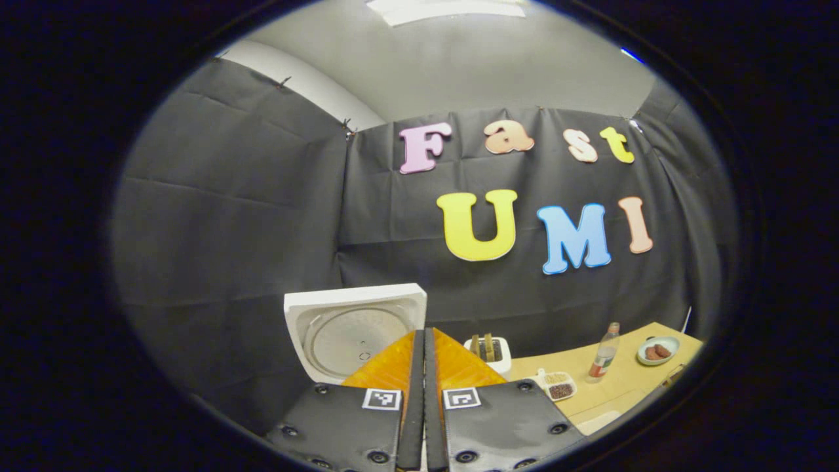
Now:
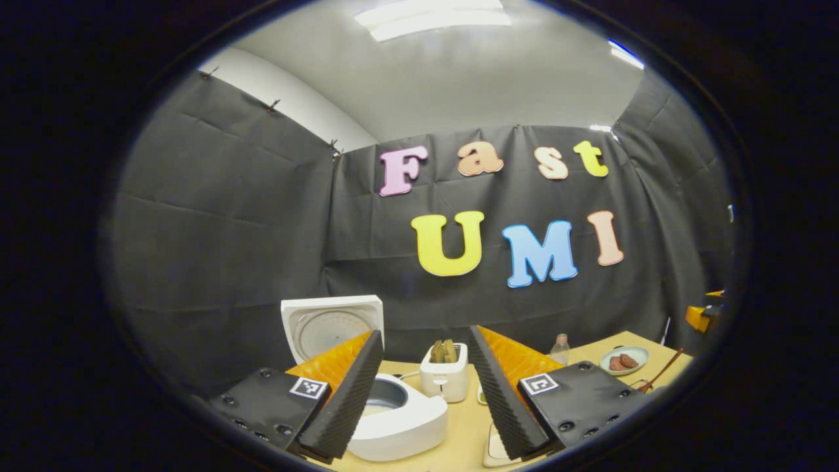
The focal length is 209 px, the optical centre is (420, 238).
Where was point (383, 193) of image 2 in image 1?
[403, 170]
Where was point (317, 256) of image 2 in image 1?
[329, 240]
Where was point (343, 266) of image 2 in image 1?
[358, 251]
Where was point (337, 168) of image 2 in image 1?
[351, 146]
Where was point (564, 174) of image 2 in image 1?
[593, 157]
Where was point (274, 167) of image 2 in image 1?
[283, 142]
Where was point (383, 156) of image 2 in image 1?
[402, 133]
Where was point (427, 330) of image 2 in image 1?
[454, 322]
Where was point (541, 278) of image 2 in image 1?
[576, 264]
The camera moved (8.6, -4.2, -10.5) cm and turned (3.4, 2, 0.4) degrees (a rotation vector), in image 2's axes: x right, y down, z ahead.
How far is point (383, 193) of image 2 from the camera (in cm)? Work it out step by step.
Same point in image 1: (403, 170)
Lens distortion: too large to triangulate
Estimated depth ≈ 112.6 cm
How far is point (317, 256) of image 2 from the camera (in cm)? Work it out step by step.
Same point in image 1: (329, 240)
Lens distortion: too large to triangulate
Estimated depth ≈ 107.7 cm
